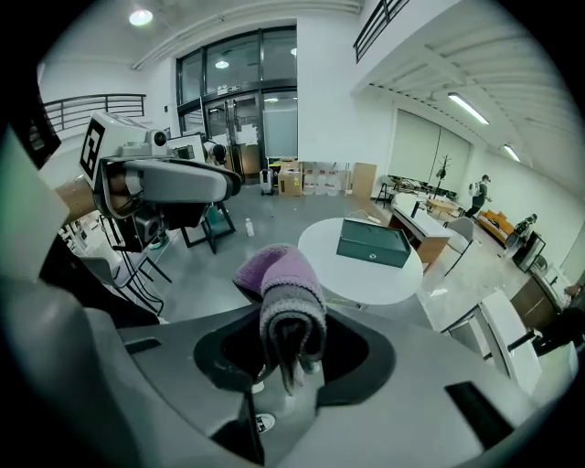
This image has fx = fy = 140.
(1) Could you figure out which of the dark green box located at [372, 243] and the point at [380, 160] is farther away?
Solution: point at [380, 160]
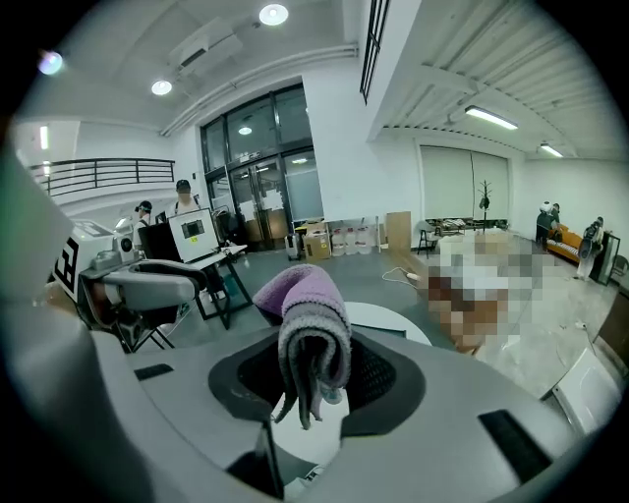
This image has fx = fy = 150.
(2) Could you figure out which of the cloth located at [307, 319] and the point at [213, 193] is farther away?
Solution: point at [213, 193]
